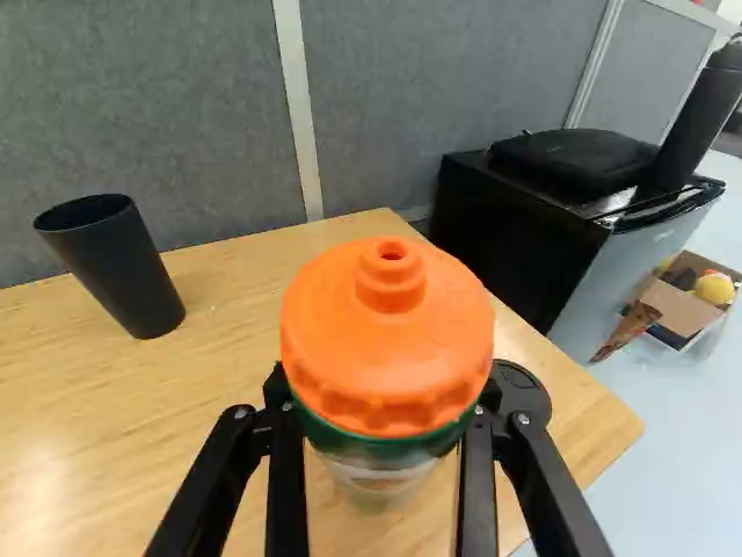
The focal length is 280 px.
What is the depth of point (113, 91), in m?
0.380
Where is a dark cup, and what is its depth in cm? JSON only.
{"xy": [99, 234], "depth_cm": 26.1}
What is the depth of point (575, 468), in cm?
25.8
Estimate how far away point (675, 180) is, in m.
0.539
